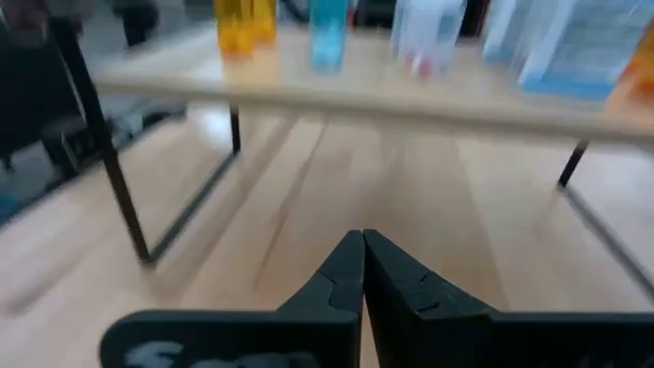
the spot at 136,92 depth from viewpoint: 17.4cm
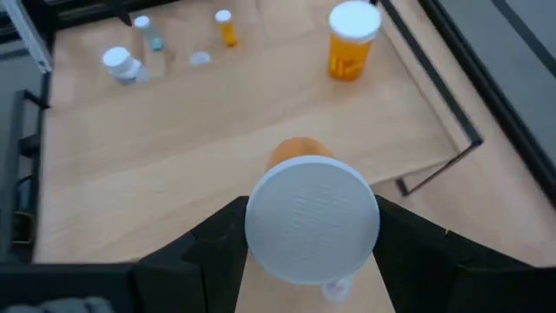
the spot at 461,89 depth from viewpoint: 44.5cm
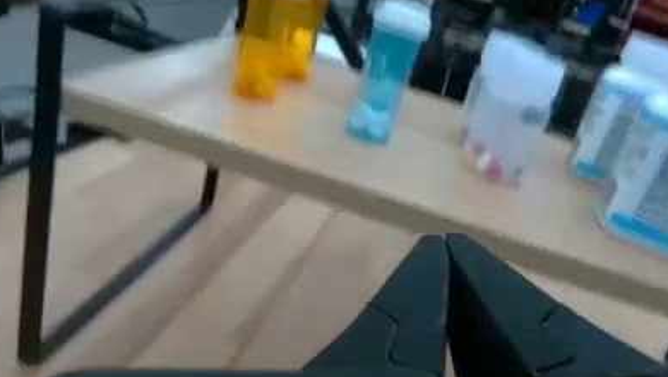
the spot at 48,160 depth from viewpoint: 24.1cm
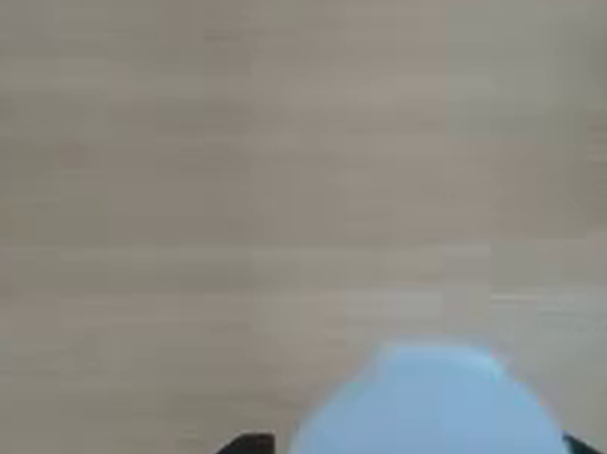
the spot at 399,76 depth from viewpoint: 15.4cm
